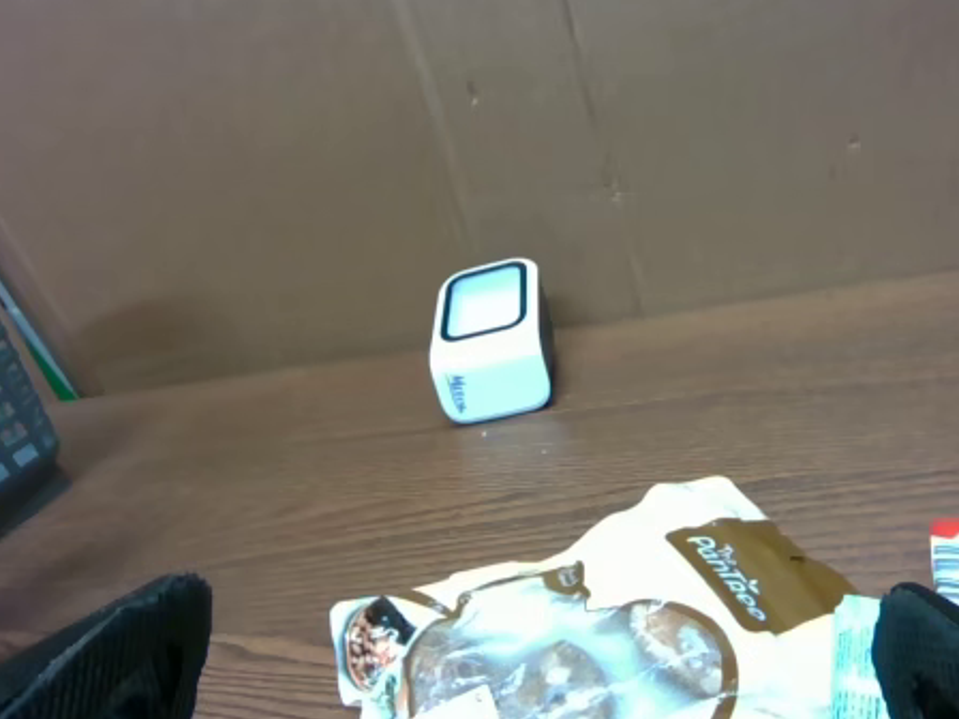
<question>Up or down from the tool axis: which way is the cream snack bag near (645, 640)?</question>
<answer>In the gripper's frame, pointing straight at the cream snack bag near (645, 640) requires the gripper to move down.</answer>
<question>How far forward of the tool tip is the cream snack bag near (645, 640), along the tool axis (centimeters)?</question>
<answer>Along the gripper's pointing direction, the cream snack bag near (645, 640) lies ahead of the fingertips by 14.2 cm.</answer>
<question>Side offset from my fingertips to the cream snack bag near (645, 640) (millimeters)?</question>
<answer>Measured sideways from the fingers, the position of the cream snack bag near (645, 640) is 40 mm to the right.</answer>
